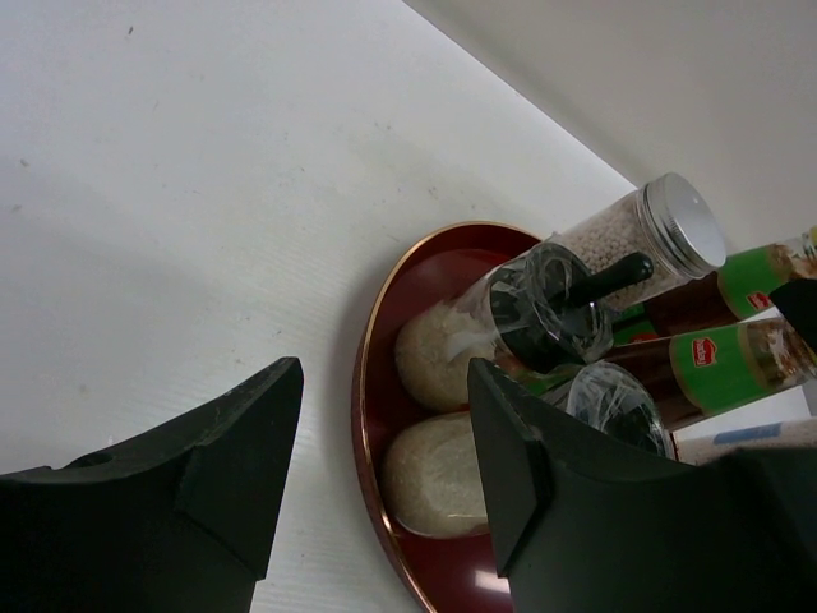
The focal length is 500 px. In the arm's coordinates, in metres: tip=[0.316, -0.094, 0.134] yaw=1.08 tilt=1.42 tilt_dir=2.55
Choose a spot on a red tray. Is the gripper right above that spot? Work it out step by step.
Red tray: pixel (449, 575)
Where the gripper would land: (241, 449)
Gap right in the picture ≈ 0.124 m
Gap up in the picture ≈ -0.052 m
Picture right, in the arm's axes = (cos(yaw), sin(yaw)) = (cos(1.08), sin(1.08)) = (0.471, 0.882)
Picture up, in the arm's axes = (-sin(yaw), cos(yaw)) = (-0.882, 0.471)
Move = gap right * picture right + gap up * picture up = 0.124 * (0.471, 0.882) + (-0.052) * (-0.882, 0.471) = (0.104, 0.085) m
Target = tip + move = (0.316, -0.094) + (0.104, 0.085) = (0.420, -0.009) m
Distance to move = sqrt(0.104^2 + 0.085^2) = 0.134 m
Lined up (within 0.02 m)? 0.134 >= 0.02, so no
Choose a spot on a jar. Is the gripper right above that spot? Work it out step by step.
Jar: pixel (661, 220)
Where the gripper would land: (241, 449)
Gap right in the picture ≈ 0.144 m
Gap up in the picture ≈ 0.104 m
Picture right, in the arm's axes = (cos(yaw), sin(yaw)) = (cos(1.08), sin(1.08)) = (0.471, 0.882)
Picture up, in the arm's axes = (-sin(yaw), cos(yaw)) = (-0.882, 0.471)
Move = gap right * picture right + gap up * picture up = 0.144 * (0.471, 0.882) + 0.104 * (-0.882, 0.471) = (-0.024, 0.176) m
Target = tip + move = (0.316, -0.094) + (-0.024, 0.176) = (0.292, 0.082) m
Distance to move = sqrt((-0.024)^2 + 0.176^2) = 0.178 m
Lined up (within 0.02 m)? 0.178 >= 0.02, so no
